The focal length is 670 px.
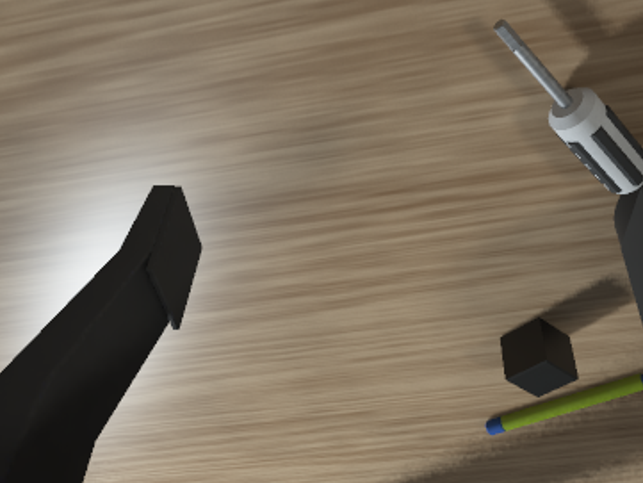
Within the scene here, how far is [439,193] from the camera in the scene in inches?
10.42

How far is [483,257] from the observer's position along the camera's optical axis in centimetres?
29.3

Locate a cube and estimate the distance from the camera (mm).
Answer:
(538, 357), 312 mm

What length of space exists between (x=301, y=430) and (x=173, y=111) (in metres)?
0.251

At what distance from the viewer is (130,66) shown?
231mm

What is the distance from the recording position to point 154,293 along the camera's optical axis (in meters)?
0.144

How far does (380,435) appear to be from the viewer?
0.431 m

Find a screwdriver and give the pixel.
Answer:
(586, 125)

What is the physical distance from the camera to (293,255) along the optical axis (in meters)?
0.301

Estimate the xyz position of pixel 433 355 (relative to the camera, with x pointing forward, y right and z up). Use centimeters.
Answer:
(35.7, 6.0, -6.0)

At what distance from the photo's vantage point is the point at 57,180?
276 millimetres

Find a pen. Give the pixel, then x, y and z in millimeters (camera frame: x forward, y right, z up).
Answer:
(570, 403), at (374, 142, -92)

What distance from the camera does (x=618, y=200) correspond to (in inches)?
10.18

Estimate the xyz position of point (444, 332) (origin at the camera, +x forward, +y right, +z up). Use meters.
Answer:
(0.340, 0.063, -0.046)
